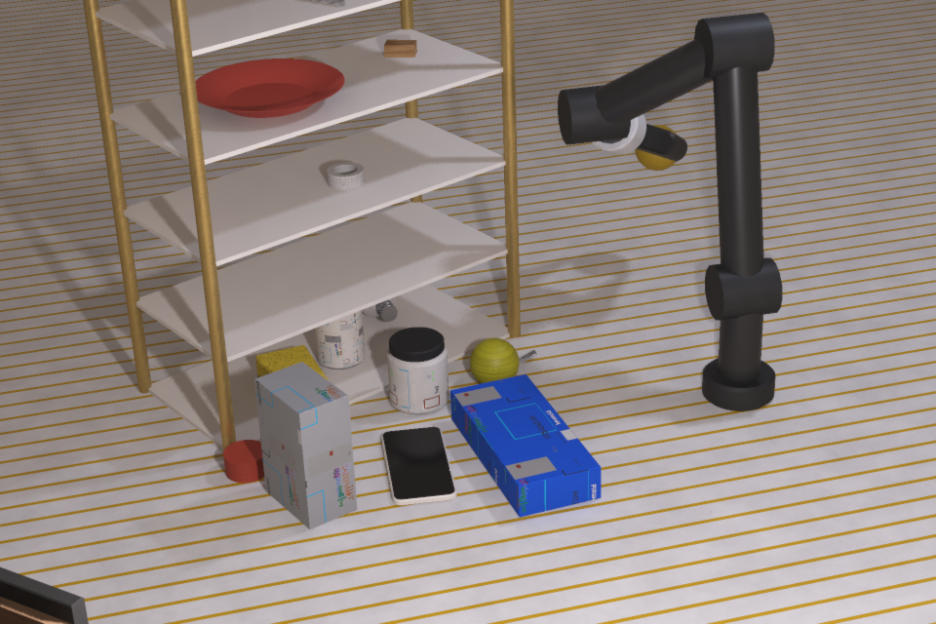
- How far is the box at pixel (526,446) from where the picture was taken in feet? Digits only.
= 6.7
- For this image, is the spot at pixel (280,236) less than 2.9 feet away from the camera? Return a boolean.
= False
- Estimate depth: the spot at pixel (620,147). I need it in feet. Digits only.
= 7.4
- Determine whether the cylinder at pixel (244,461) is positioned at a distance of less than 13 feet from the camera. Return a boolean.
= True
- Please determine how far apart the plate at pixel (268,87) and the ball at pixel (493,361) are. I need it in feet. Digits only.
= 1.5
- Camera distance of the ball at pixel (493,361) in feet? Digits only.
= 7.3
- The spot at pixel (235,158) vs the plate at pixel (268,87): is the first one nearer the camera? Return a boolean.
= False
